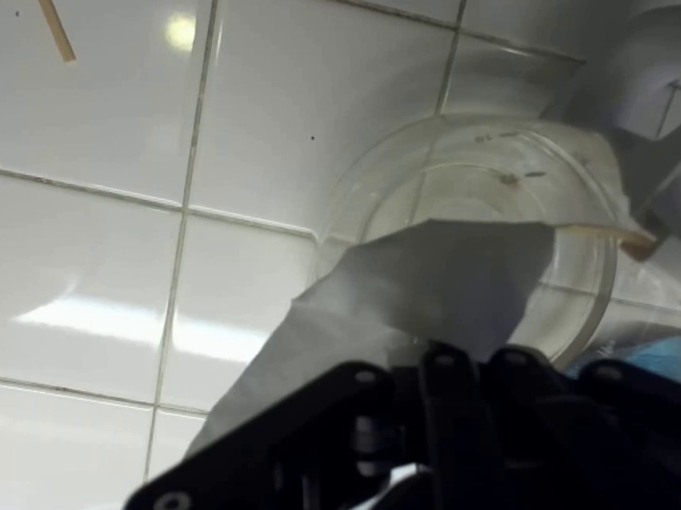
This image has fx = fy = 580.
[request] From where this photo was taken, how far away is the spot at pixel (442, 348)?
[reply] 13.6cm
[request] If you measured straight from the spot at pixel (548, 373) to the tissue located at (435, 280) with a ruler, what would you get?
[reply] 4.0cm
[request] How far from the camera would you say the tissue located at (435, 280) is?
[reply] 15.2cm
[request] Answer this for the image: the carafe located at (467, 176) closer to the camera than the spot at pixel (439, 311)? Write 1 for yes and 0 for no.
[reply] 0
[request] How far off is the spot at pixel (209, 213) from the carafe located at (467, 176)?
[reply] 13.0cm
[request] What's farther from the viewpoint: the spot at pixel (548, 373) or the spot at pixel (545, 70)?
[reply] the spot at pixel (545, 70)
